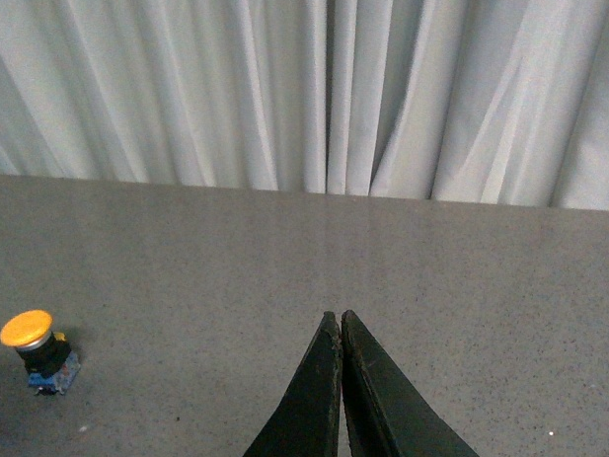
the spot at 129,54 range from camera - 24.7 in.
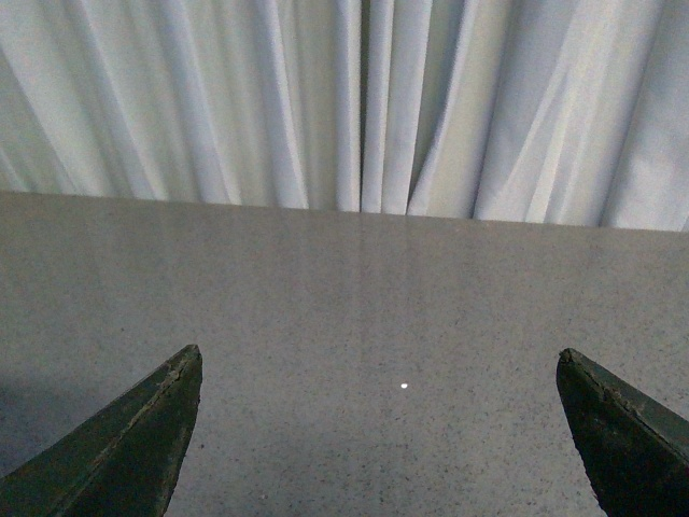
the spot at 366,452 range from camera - 12.5 in.
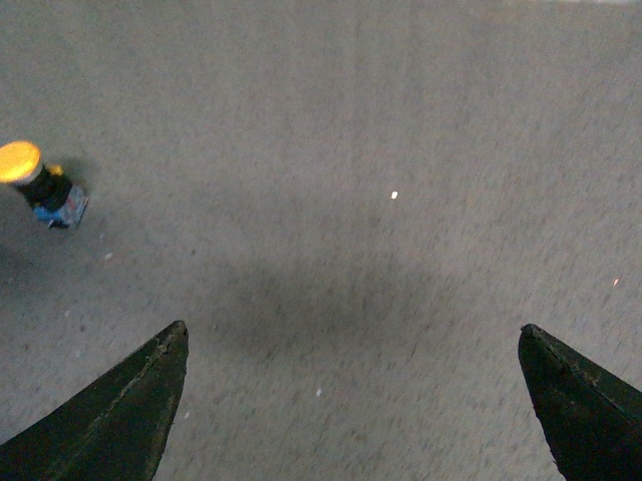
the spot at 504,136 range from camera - 14.3 in.
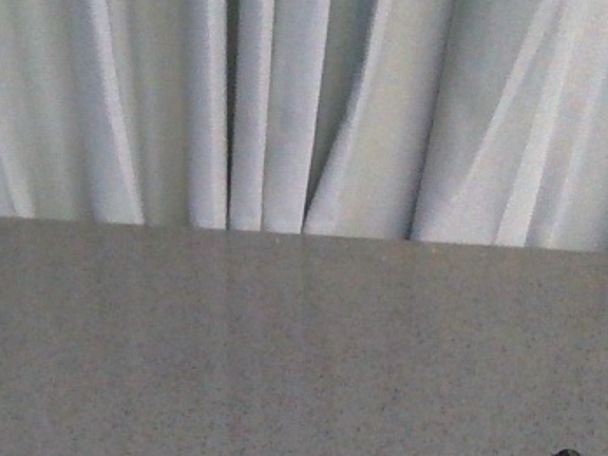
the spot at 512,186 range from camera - 24.4 in.
